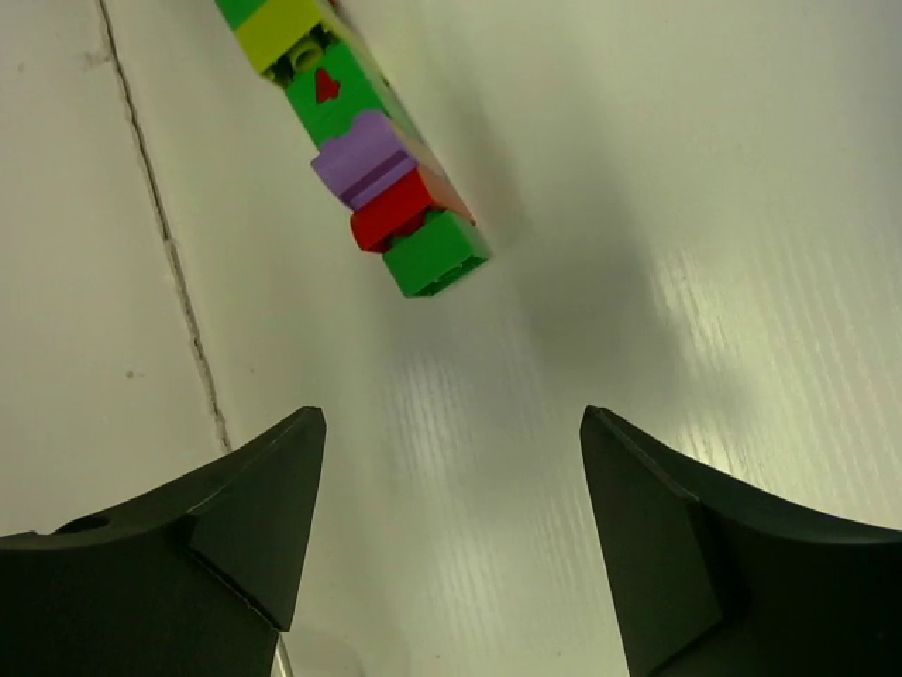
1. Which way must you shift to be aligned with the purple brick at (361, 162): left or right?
left
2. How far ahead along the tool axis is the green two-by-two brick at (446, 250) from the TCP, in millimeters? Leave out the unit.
78
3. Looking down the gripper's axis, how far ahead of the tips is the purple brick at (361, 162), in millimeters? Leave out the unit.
97
